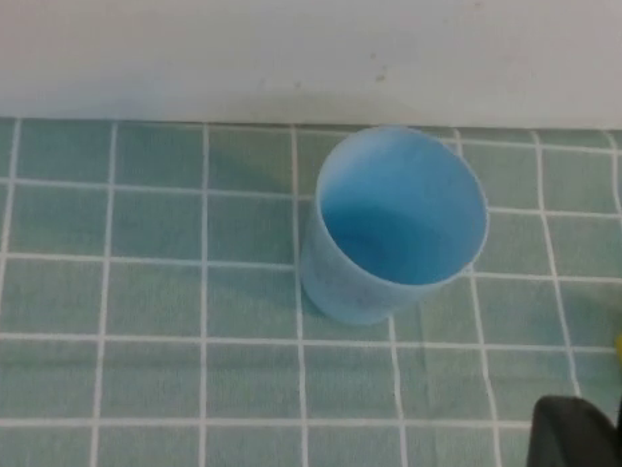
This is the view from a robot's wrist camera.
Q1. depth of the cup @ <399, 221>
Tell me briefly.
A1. Roughly 0.445 m.

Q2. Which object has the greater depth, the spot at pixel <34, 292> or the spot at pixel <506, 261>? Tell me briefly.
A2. The spot at pixel <506, 261> sits farther back.

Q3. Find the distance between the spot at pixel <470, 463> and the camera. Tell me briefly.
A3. Roughly 0.420 m from the viewpoint.

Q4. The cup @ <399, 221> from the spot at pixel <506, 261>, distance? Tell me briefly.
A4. Close to 0.080 m.

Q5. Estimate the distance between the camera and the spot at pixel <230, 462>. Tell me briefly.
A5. Approximately 0.396 m.

